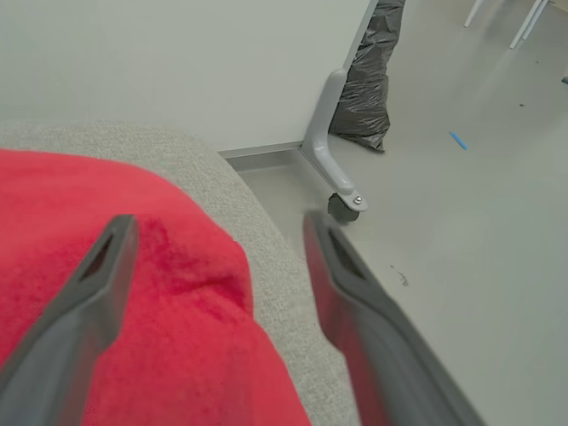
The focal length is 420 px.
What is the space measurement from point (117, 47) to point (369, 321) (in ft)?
1.86

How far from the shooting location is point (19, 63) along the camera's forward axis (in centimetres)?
47.3

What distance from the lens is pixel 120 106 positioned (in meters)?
0.60

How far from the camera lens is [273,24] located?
647mm

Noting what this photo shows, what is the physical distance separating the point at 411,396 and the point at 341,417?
147mm

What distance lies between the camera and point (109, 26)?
1.661 ft

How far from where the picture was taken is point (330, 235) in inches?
3.95

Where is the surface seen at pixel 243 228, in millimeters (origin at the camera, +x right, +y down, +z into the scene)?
(-27, 10, 272)

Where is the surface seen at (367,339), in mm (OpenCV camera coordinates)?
(14, 22, 78)

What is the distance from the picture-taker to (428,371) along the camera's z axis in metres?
0.07

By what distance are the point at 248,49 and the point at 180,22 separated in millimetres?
129

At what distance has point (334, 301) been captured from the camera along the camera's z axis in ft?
0.29

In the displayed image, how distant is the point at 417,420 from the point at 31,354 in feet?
0.20

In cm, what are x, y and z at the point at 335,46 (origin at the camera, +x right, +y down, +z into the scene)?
(8.8, -29.0, 74.6)

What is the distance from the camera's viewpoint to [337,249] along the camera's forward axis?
98mm

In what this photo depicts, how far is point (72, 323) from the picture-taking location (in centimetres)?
7.0

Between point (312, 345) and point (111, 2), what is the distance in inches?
18.97
